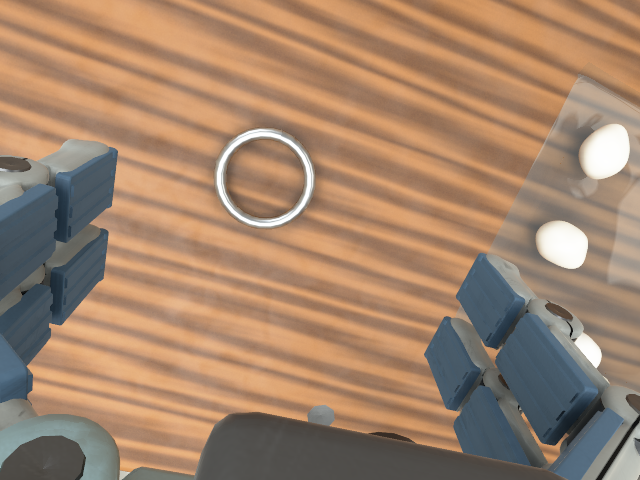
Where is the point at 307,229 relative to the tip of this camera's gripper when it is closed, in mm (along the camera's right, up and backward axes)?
(-5, 21, -357)

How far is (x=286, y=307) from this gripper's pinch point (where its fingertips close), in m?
0.379

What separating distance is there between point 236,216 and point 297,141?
0.349 feet

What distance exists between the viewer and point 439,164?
51.0 centimetres

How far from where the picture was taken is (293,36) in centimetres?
46.5

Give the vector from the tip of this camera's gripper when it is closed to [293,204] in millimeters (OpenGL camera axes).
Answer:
(-21, 49, -349)

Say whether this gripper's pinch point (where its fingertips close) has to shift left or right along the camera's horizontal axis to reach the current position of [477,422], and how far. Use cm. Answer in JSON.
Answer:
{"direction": "right", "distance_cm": 5.6}

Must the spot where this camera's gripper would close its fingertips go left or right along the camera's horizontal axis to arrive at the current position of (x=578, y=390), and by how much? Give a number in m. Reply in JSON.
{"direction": "right", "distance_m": 0.067}

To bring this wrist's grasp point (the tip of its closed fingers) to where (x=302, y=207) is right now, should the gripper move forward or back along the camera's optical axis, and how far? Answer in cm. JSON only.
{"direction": "forward", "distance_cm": 33.7}

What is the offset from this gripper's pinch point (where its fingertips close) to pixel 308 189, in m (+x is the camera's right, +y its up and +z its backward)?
(-0.003, 0.065, -0.334)

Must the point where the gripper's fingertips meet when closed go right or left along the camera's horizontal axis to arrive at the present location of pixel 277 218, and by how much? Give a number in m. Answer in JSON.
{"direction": "left", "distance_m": 0.038}

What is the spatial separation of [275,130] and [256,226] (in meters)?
0.107

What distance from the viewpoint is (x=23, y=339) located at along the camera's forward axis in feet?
0.339

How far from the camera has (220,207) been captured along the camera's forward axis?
48.9 cm

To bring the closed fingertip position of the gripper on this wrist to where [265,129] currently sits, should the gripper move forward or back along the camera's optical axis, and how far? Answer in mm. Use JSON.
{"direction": "forward", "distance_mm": 318}

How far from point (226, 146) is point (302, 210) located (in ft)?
0.353

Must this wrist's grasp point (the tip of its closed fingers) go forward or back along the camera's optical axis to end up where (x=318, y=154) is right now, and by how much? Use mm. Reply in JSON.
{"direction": "forward", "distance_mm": 342}

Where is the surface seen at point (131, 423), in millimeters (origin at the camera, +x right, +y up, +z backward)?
(-228, -222, -525)

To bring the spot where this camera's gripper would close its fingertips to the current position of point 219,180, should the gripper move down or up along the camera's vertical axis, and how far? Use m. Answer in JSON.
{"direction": "up", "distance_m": 0.073}

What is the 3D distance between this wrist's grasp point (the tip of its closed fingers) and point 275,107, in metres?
0.364
